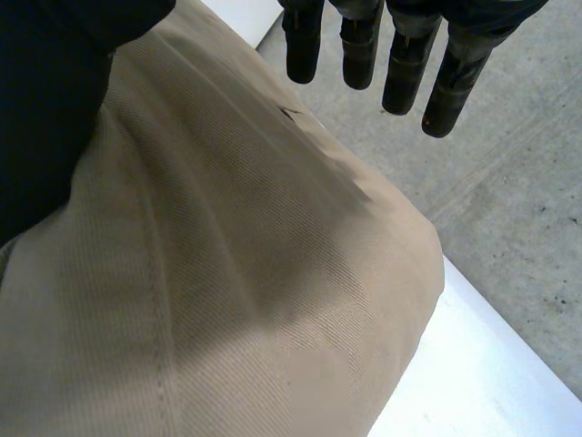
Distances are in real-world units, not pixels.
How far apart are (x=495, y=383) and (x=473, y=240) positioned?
1.135ft

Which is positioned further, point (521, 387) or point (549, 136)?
point (549, 136)

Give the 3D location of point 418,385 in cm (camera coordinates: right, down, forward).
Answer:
(7.0, 9.1, 19.0)

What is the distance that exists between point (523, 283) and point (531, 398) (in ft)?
0.871

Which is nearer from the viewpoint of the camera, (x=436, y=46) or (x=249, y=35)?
(x=436, y=46)

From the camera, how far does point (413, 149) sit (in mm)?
643

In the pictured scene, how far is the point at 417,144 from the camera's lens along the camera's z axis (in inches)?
25.19

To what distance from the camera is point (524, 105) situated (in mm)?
553

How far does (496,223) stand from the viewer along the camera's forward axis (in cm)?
56.3

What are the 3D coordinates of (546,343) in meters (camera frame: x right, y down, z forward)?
(0.376, 0.186, 0.515)

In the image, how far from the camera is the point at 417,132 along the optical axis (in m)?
0.641

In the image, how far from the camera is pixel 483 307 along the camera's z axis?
0.488 meters

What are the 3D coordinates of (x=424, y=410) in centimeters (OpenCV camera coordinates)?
(6.7, 9.6, 17.5)

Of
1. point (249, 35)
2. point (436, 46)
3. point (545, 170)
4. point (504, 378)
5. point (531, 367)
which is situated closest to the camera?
point (504, 378)

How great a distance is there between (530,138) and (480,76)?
132mm

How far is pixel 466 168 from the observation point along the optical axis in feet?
1.942

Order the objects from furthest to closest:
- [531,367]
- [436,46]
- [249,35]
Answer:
[249,35], [436,46], [531,367]

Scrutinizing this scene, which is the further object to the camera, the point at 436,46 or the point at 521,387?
the point at 436,46

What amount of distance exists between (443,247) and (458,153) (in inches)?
6.30

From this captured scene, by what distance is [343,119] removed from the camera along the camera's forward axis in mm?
725

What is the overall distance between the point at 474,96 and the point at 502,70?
5.4 cm

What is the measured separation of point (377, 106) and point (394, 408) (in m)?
0.616

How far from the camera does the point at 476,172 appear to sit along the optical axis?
0.584 m
